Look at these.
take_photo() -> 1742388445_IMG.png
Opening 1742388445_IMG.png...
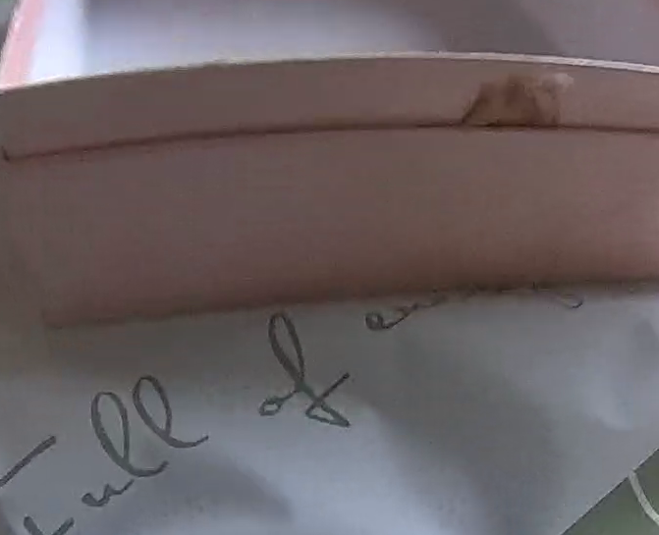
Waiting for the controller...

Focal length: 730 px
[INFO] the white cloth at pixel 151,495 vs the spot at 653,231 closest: The white cloth at pixel 151,495
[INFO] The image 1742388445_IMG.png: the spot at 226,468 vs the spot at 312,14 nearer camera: The spot at 226,468
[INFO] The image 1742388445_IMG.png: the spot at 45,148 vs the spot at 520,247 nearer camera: The spot at 45,148
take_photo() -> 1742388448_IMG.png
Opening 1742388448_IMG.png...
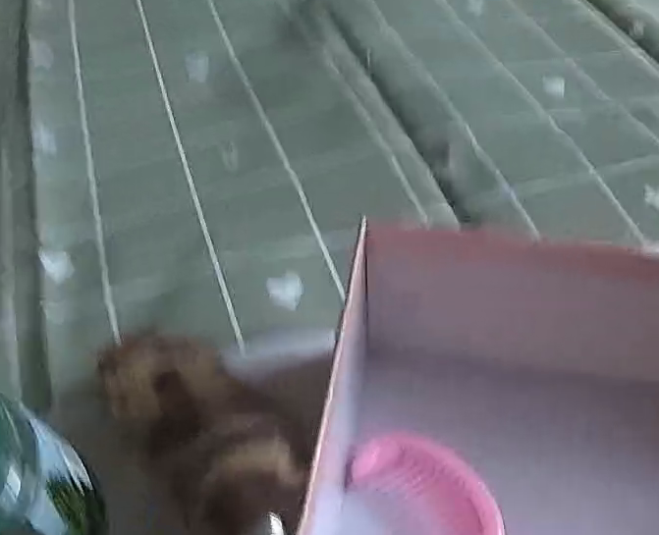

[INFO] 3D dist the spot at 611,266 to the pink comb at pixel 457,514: 93 millimetres
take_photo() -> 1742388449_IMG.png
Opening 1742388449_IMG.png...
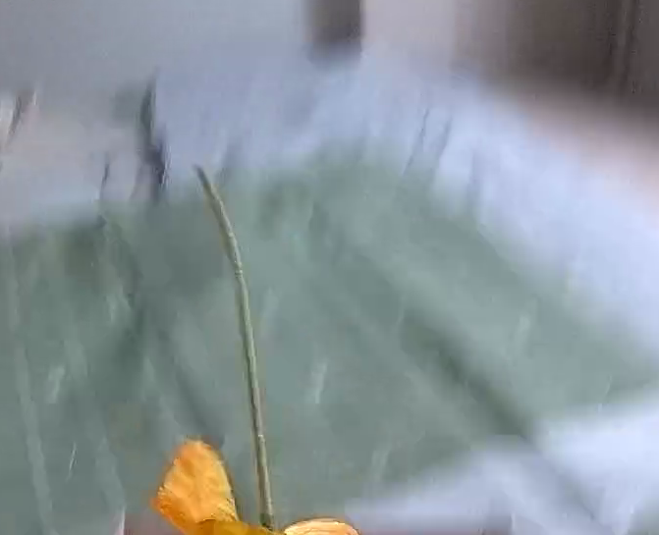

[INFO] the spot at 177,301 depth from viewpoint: 619 millimetres
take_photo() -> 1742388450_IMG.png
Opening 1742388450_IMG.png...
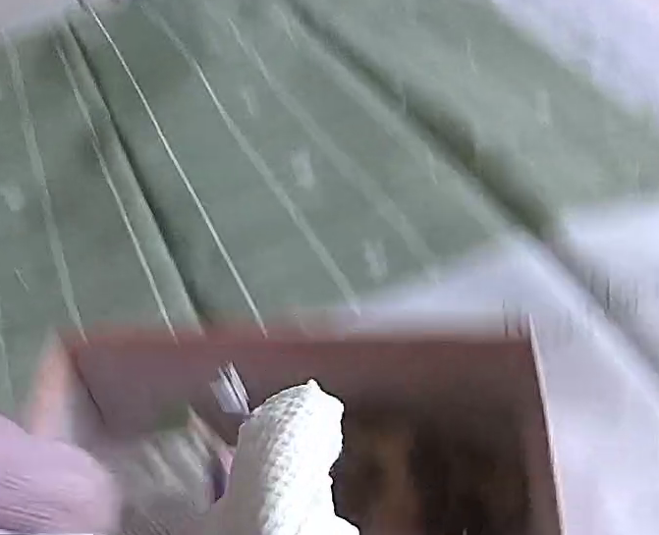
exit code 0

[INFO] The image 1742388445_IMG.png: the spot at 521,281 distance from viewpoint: 182 millimetres
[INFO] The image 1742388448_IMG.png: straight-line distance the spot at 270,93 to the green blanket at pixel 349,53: 57 millimetres
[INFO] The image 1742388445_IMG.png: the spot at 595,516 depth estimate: 143 millimetres
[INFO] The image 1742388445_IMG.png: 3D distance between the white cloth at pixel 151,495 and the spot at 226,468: 16 millimetres
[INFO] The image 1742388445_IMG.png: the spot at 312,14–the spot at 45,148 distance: 186 millimetres
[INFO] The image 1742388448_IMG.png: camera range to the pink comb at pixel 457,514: 221 millimetres
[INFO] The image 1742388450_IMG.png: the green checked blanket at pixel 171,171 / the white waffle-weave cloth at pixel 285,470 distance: 373 millimetres
